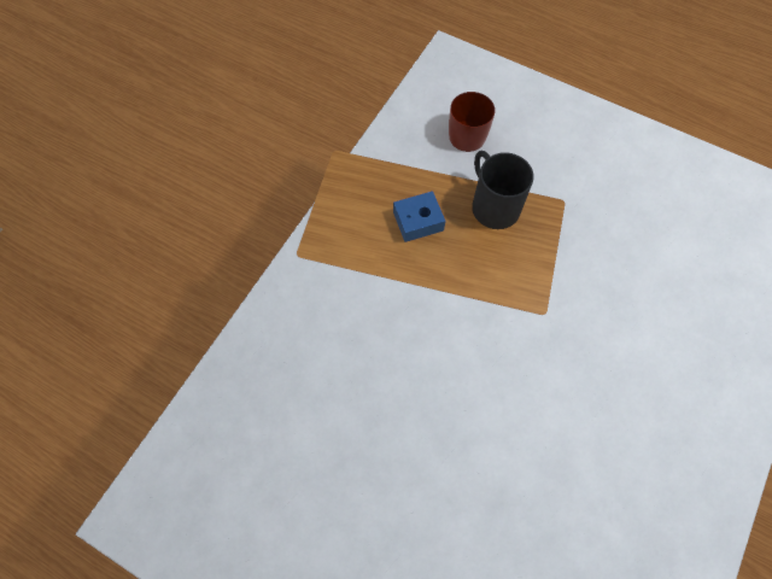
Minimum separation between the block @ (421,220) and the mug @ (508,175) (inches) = 2.4
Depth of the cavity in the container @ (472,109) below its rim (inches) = 2.8
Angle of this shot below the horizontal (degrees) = 66
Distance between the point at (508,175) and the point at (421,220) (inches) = 6.7
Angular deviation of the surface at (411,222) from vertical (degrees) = 89
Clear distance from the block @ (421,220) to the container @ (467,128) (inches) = 4.7
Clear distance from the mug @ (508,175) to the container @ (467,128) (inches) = 1.8
